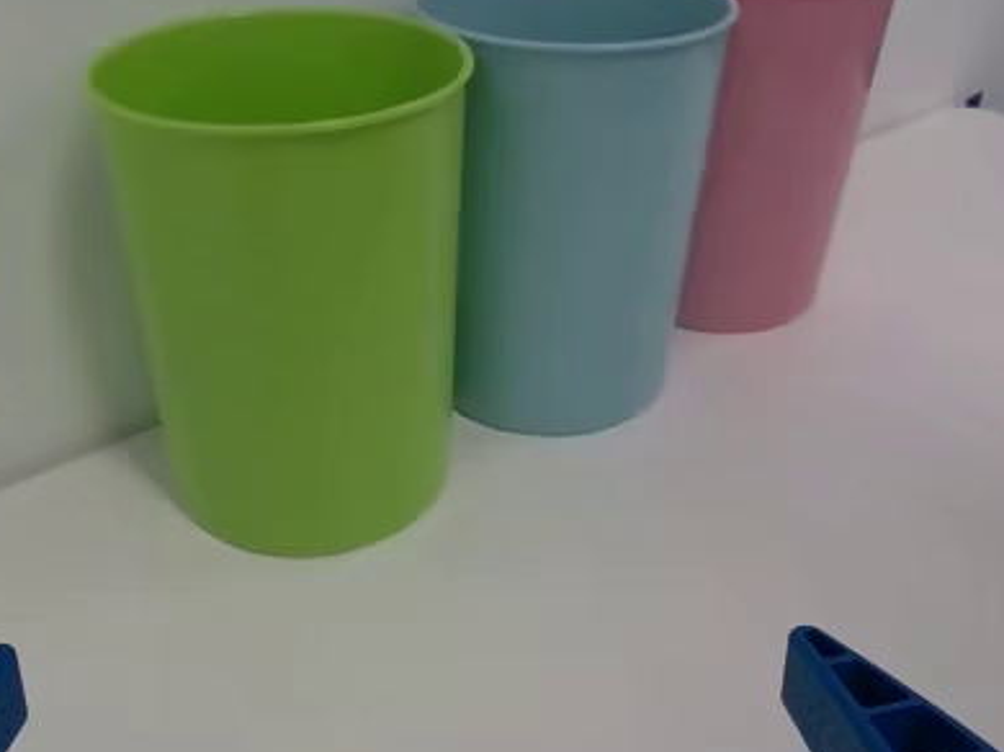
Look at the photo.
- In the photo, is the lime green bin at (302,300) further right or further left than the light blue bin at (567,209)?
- Left
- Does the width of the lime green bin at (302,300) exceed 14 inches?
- No
